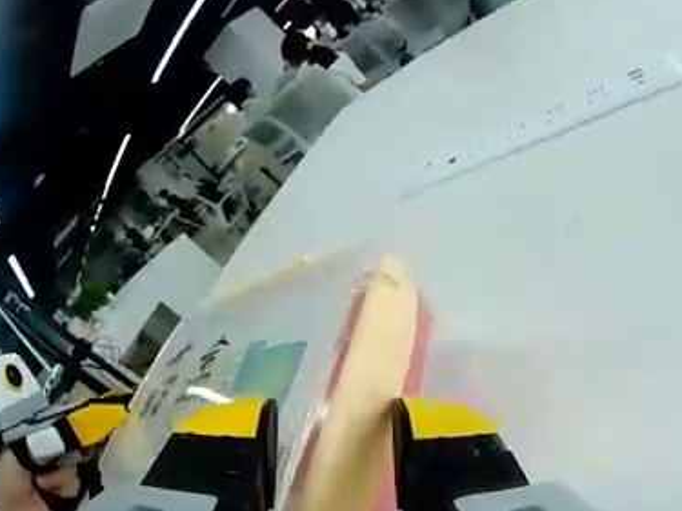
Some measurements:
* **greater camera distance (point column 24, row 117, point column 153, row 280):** point column 24, row 117
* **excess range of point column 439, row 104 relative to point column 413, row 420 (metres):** 0.42
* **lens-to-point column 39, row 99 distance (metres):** 2.58
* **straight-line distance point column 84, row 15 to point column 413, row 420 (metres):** 3.30
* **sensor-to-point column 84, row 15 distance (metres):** 2.00
